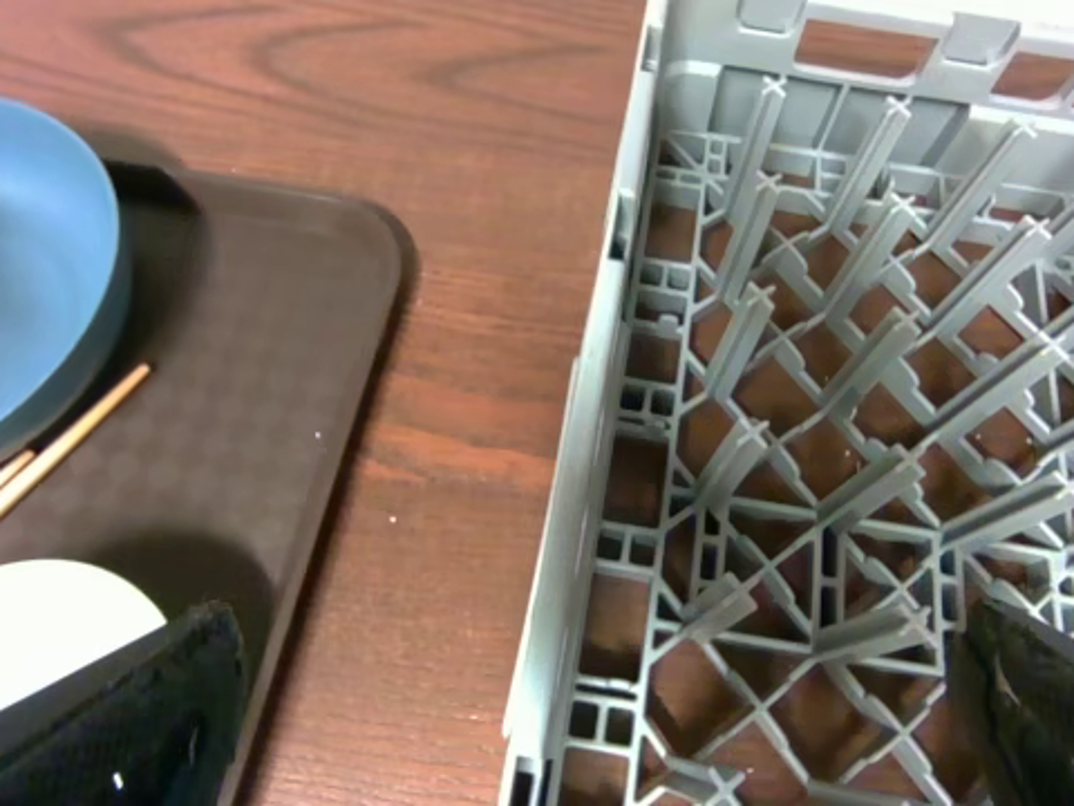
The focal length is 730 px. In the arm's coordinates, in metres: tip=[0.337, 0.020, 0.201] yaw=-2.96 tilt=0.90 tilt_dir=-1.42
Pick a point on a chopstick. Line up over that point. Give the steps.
Chopstick: pixel (3, 495)
Where the gripper would land: (570, 724)
Error right in the image ≈ -0.239 m
Error up in the image ≈ 0.087 m
Image right, in the arm's axes = (cos(yaw), sin(yaw)) = (cos(-2.96), sin(-2.96)) = (-0.984, -0.181)
Image up, in the arm's axes = (-sin(yaw), cos(yaw)) = (0.181, -0.984)
Move = error right * image right + error up * image up = -0.239 * (-0.984, -0.181) + 0.087 * (0.181, -0.984) = (0.251, -0.042) m
New position = tip + move = (0.337, 0.020) + (0.251, -0.042) = (0.588, -0.022) m
Distance to move = sqrt(0.251^2 + (-0.042)^2) = 0.254 m
Lined up before moving (within 0.02 m)? 0.254 >= 0.02, so no
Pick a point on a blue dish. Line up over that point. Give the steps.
Blue dish: pixel (3, 276)
Where the gripper would land: (570, 724)
Error right in the image ≈ -0.278 m
Error up in the image ≈ 0.196 m
Image right, in the arm's axes = (cos(yaw), sin(yaw)) = (cos(-2.96), sin(-2.96)) = (-0.984, -0.181)
Image up, in the arm's axes = (-sin(yaw), cos(yaw)) = (0.181, -0.984)
Move = error right * image right + error up * image up = -0.278 * (-0.984, -0.181) + 0.196 * (0.181, -0.984) = (0.309, -0.143) m
New position = tip + move = (0.337, 0.020) + (0.309, -0.143) = (0.646, -0.123) m
Distance to move = sqrt(0.309^2 + (-0.143)^2) = 0.340 m
Lined up before moving (within 0.02 m)? 0.340 >= 0.02, so no
